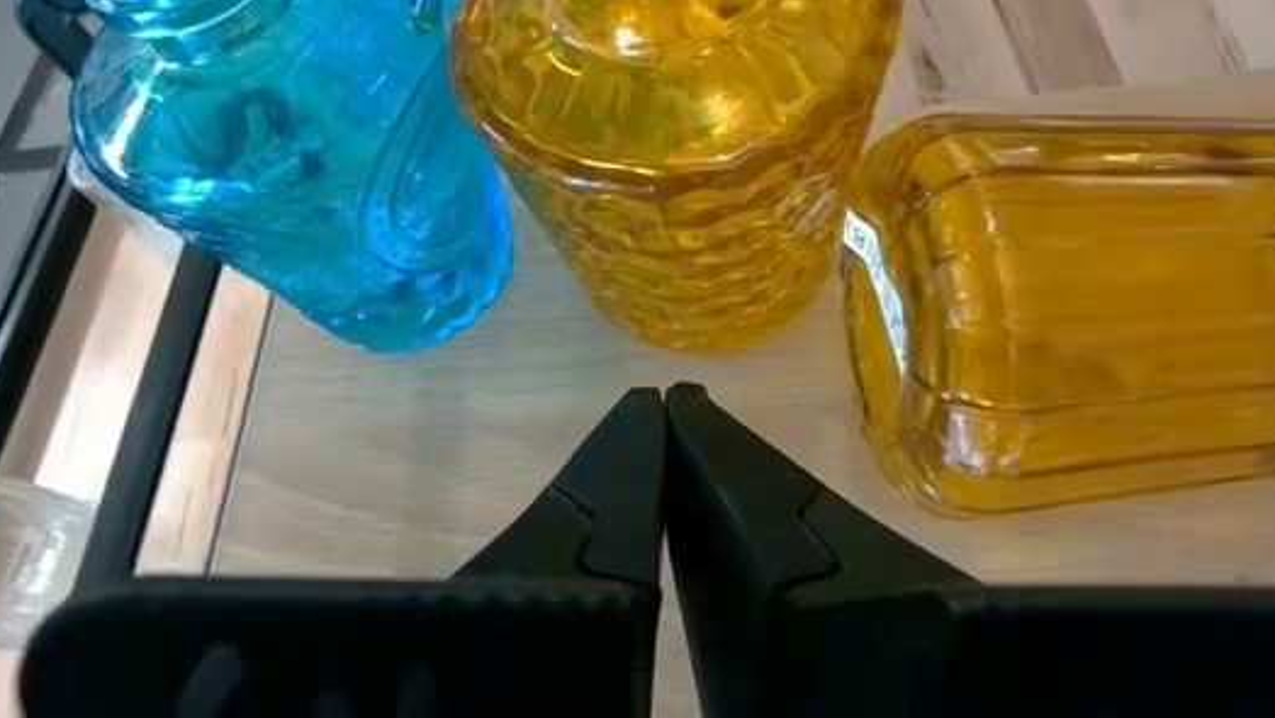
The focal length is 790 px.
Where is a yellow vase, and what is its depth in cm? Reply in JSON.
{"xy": [680, 20], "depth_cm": 11.3}
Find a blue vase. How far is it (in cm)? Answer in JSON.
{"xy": [268, 125], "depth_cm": 12.9}
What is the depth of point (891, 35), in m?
0.120
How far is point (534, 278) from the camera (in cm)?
19.3
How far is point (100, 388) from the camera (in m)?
0.390
